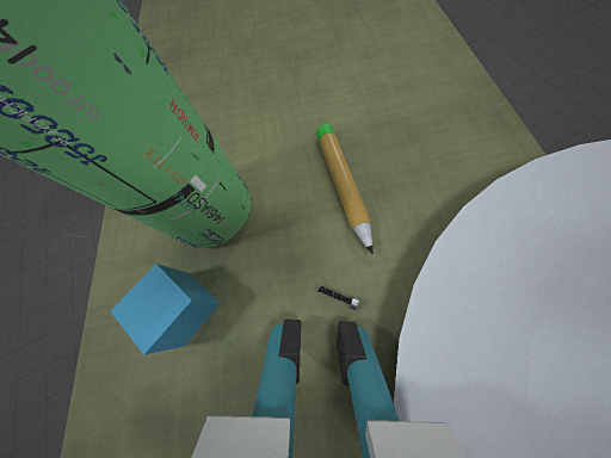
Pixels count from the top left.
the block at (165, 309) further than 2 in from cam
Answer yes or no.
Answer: Yes
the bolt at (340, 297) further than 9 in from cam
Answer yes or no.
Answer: No
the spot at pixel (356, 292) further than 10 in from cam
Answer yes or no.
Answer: No
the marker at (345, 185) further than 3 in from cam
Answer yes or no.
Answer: Yes
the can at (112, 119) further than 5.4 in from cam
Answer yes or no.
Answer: No
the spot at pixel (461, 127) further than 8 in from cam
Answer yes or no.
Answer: No
